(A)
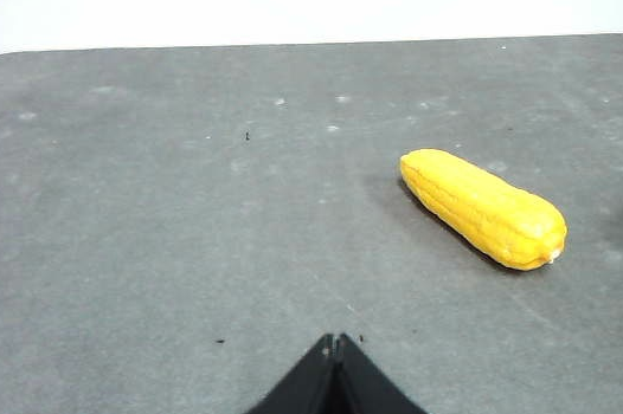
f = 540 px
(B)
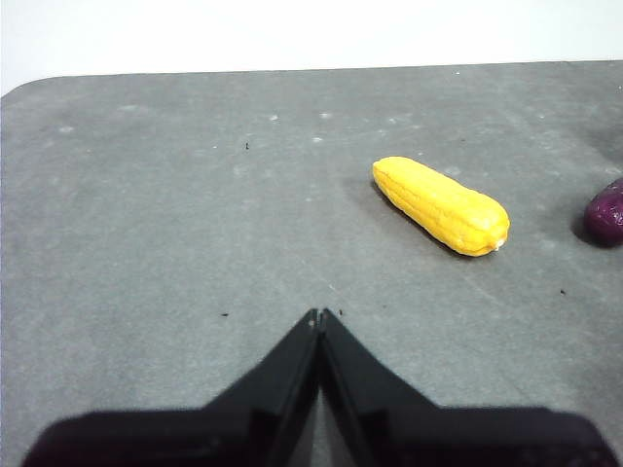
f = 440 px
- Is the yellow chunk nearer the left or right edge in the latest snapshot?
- Right.
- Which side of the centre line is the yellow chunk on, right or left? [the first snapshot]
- Right.
